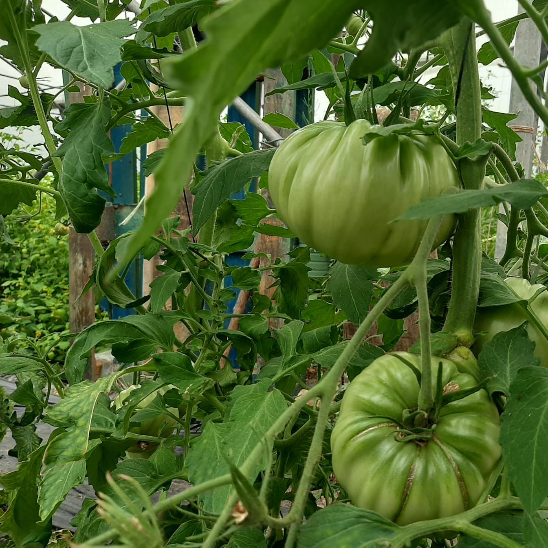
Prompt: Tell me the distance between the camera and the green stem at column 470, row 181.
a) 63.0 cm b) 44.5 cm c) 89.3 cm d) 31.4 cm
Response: b)

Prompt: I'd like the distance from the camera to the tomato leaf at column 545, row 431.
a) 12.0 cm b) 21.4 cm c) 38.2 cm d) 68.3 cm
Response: c)

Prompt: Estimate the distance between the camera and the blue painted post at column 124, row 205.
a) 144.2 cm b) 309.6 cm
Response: a)

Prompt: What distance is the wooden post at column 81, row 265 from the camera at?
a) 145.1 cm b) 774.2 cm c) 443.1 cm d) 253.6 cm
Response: a)

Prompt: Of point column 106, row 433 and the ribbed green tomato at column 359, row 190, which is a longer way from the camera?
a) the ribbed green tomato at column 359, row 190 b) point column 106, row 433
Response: b)

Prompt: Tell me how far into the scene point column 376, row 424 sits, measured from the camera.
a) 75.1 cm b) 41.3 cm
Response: b)

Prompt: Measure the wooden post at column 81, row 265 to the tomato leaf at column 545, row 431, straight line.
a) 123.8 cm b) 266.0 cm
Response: a)

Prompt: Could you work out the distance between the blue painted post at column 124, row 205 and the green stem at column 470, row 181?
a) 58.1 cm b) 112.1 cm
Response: b)

